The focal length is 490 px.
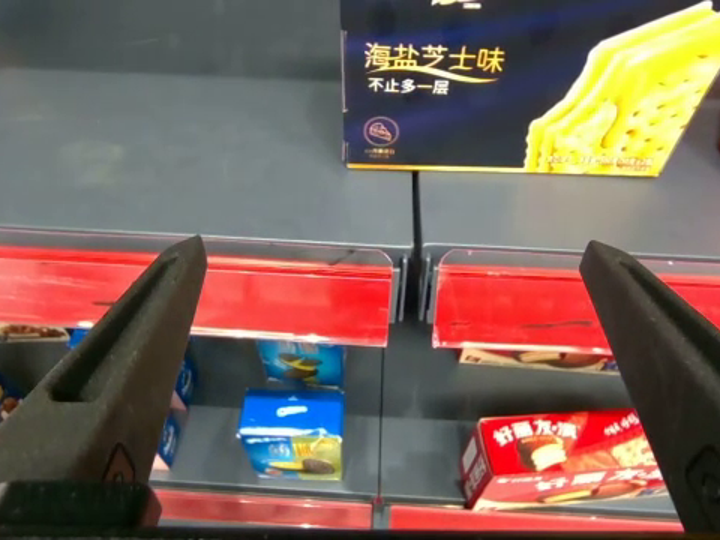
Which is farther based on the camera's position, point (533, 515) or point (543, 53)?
point (533, 515)

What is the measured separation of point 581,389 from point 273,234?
51.8 centimetres

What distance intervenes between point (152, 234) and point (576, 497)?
49.1cm

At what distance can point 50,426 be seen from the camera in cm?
7.0

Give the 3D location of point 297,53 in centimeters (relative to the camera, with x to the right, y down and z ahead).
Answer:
(-4.1, -14.3, 32.3)

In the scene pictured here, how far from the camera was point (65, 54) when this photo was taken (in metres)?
0.322

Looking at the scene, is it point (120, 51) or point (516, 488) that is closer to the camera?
point (120, 51)

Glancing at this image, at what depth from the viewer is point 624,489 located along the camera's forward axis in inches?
19.51

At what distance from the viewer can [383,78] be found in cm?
21.6

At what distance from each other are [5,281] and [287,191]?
0.446ft

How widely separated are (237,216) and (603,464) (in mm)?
421

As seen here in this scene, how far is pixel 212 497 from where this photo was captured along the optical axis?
52.7 centimetres

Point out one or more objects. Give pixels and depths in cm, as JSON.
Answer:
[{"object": "red rail", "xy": [260, 293], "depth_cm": 22.1}, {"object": "dark cracker box", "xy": [543, 83], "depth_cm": 21.4}]

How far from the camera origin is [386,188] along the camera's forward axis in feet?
0.796

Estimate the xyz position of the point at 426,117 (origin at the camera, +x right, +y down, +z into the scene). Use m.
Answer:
(0.031, -0.071, 0.229)

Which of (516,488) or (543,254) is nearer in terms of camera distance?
(543,254)

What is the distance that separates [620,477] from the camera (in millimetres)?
471

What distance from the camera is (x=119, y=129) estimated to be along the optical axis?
0.274 meters
